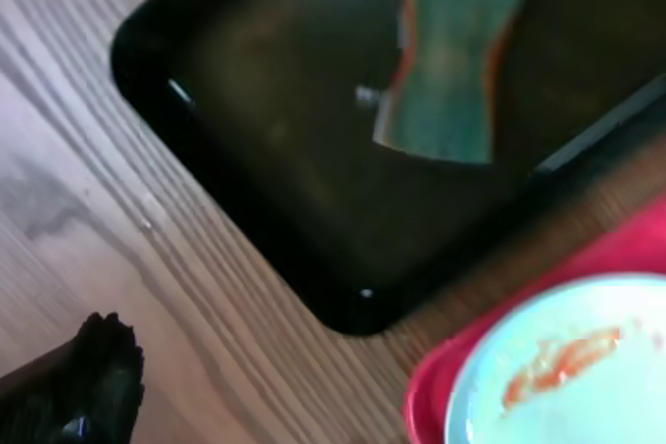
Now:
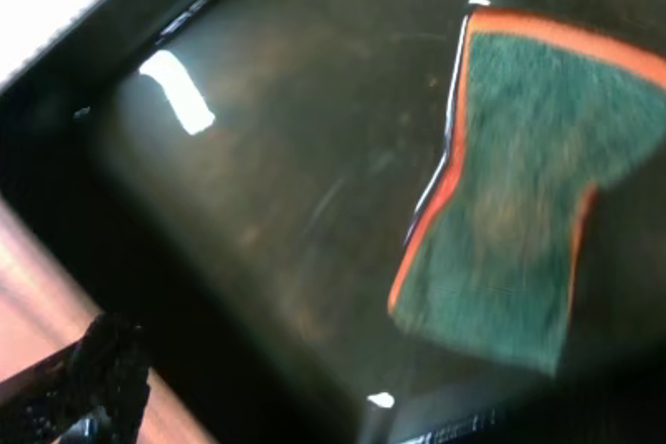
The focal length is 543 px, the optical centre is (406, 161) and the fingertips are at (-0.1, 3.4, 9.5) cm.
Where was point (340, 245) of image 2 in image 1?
[341, 128]
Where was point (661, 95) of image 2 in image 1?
out of view
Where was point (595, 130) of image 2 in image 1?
[485, 3]
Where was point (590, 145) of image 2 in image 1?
[483, 13]
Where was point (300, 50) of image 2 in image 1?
[306, 0]
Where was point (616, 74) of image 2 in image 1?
out of view
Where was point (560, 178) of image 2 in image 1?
[469, 35]
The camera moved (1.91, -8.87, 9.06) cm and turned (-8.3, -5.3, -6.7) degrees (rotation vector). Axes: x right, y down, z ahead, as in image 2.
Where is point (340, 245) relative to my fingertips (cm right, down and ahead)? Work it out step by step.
Match in image 1: (341, 128)
Lens distortion: small
With the camera's turn undone = (341, 128) rotated by (8.3, 5.3, 6.7) degrees = (400, 44)
Shift in y = 44 - 245 = -201 px
Pixels from centre = 44 - 161 = -117 px
Depth = (focal length * move down - pixels from centre * move ahead) / shift = (543 * (-8.87) - (-117) * 9.06) / (-201) = (-4816.41 - (-1060.02)) / (-201) = -3756.39 / (-201) = 18.7 cm
Right of the camera = (x - centre x) * depth / focal length = (340 - 406) * 18.7 / 543 = -2.3 cm
Down from the camera = (y - centre y) * depth / focal length = (245 - 161) * 18.7 / 543 = 2.9 cm
From the fingertips = (right, down, depth) - fingertips = (-2.3, 2.9, 18.7) - (-0.1, 3.4, 9.5) = (-2.2, -0.5, 9.2) cm
Between the fingers? no
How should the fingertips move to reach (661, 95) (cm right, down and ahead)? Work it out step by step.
Match in image 1: out of view, so can't triangulate
Estimated depth: about 12.3 cm
Right of the camera = (x - centre x) * depth / focal length = (661 - 406) * 12.3 / 543 = 5.8 cm
Down from the camera = (y - centre y) * depth / focal length = (95 - 161) * 12.3 / 543 = -1.5 cm
From the fingertips = (right, down, depth) - fingertips = (5.8, -1.5, 12.3) - (-0.1, 3.4, 9.5) = (5.9, -4.9, 2.8) cm
Between the fingers? no
